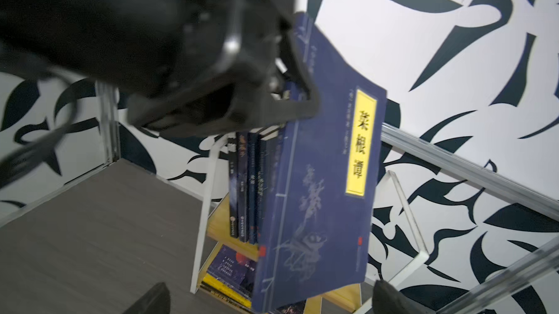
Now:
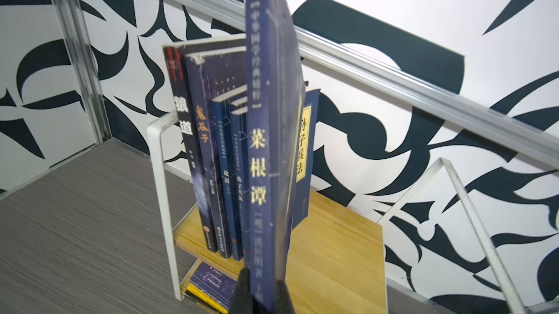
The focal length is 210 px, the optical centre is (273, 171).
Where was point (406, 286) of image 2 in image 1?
hidden
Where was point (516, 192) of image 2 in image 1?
[445, 196]
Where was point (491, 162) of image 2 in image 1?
[426, 175]
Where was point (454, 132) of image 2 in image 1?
[400, 154]
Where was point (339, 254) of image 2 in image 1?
hidden
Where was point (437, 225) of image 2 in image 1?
[396, 226]
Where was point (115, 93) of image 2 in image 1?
hidden
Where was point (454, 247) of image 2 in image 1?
[410, 243]
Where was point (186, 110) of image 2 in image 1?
[233, 137]
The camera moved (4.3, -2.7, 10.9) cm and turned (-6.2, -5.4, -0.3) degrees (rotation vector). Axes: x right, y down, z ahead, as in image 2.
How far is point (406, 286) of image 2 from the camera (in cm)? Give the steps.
Match in image 1: hidden, so can't triangulate
Depth by eye: about 58.3 cm
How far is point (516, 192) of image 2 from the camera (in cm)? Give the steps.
Match in image 1: (445, 196)
Lens distortion: small
Corrected for the turn = (445, 196) rotated by (6.2, 5.4, 0.3) degrees = (479, 175)
Shift in x = 479 - 516 = -37 px
Pixels from centre = 479 - 273 = 206 px
Depth = (focal length * move right - pixels from centre * move ahead) / shift = (210 * 4.3 - 206 * 10.9) / (-37) = (903 - 2245.4) / (-37) = -1342.4 / (-37) = 36.3 cm
